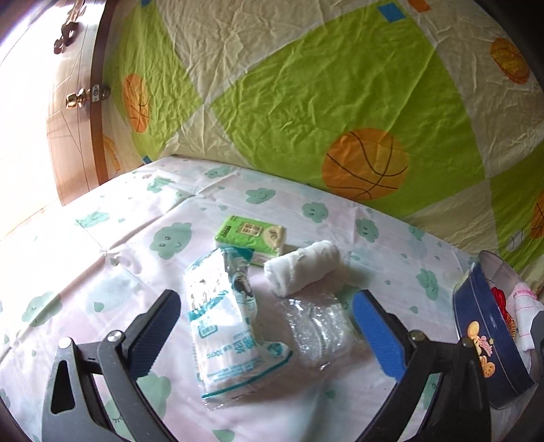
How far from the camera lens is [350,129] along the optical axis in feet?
0.93

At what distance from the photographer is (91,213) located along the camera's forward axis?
0.24 m

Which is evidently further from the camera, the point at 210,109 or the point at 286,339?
the point at 210,109

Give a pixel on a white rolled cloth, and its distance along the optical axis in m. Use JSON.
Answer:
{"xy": [304, 267], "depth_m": 0.181}

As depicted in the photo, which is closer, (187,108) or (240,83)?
(240,83)

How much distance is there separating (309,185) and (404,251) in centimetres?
21.2

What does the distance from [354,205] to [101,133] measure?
2.447ft

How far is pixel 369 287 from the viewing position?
0.684ft

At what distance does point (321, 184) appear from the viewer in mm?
371

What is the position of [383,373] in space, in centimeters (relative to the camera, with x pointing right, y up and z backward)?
(10.0, -12.0, -12.6)

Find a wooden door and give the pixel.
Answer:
(75, 136)

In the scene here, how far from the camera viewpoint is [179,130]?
39.5cm

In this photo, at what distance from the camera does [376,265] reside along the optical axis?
9.53 inches

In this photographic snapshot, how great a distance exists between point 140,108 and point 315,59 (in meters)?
0.43

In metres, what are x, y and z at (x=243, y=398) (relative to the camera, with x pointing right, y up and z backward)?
(-0.016, -0.114, -0.108)

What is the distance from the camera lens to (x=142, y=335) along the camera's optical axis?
6.7cm

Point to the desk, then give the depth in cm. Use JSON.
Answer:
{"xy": [112, 272], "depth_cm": 17.2}

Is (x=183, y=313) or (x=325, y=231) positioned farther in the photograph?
(x=325, y=231)

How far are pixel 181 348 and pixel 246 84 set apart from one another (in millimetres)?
384

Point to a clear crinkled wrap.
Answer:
(316, 330)

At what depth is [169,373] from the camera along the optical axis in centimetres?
11.3

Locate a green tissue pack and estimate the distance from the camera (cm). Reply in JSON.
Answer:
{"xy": [252, 235], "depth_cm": 21.5}
